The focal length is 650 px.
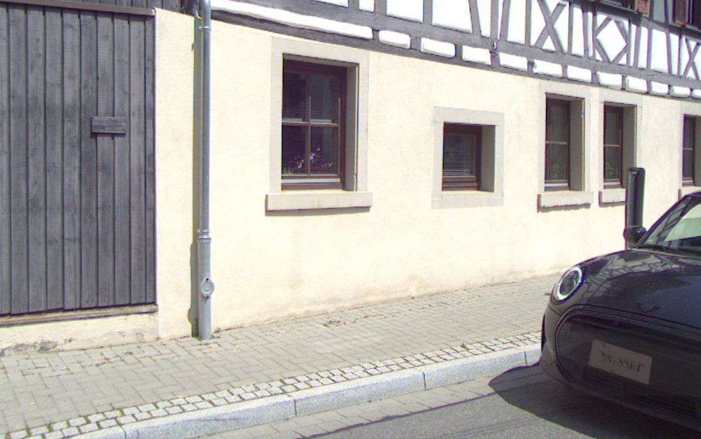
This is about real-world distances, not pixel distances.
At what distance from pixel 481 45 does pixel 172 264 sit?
4.74 metres

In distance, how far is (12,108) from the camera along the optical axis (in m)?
4.38

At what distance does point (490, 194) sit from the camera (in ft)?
25.7

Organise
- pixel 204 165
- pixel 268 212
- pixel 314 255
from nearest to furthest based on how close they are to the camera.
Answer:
1. pixel 204 165
2. pixel 268 212
3. pixel 314 255

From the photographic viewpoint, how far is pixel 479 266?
25.6 feet

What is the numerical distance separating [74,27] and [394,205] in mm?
3603

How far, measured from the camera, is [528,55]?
8.65 meters

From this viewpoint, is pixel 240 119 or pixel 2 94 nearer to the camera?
pixel 2 94

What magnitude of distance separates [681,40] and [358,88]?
321 inches

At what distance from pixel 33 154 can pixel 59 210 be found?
0.45 meters

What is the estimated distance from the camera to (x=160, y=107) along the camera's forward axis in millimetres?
4928

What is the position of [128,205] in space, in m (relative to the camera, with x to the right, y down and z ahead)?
(-1.73, -0.10, 4.85)

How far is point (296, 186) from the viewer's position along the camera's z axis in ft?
20.1

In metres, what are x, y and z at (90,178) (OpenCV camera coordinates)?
(-1.99, -0.29, 4.71)

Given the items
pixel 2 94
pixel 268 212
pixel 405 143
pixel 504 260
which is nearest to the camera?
pixel 2 94

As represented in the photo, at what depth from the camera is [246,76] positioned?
17.9ft

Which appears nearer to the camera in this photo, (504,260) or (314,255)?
(314,255)

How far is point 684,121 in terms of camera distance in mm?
12527

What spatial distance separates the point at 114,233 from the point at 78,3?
170cm

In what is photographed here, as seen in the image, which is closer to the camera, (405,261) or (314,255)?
(314,255)

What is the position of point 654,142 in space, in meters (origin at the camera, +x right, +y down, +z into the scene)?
(4.77, -1.20, 11.00)

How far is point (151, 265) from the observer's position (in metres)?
4.98

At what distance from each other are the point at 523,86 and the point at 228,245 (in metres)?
4.56
